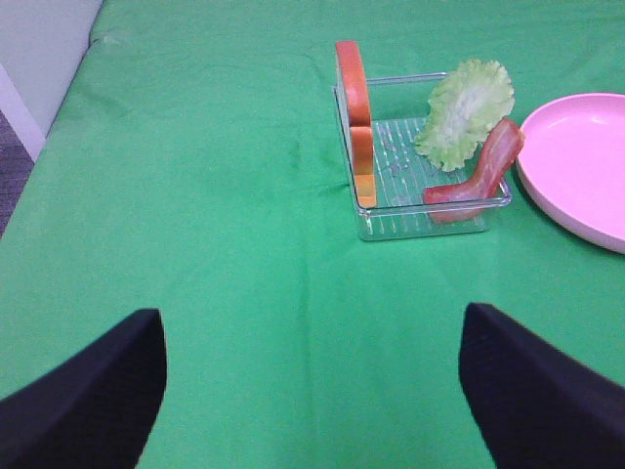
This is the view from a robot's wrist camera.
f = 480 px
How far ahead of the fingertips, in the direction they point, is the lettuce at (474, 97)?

About 386 millimetres along the axis.

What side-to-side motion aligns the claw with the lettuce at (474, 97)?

168 millimetres to the right, roughly.

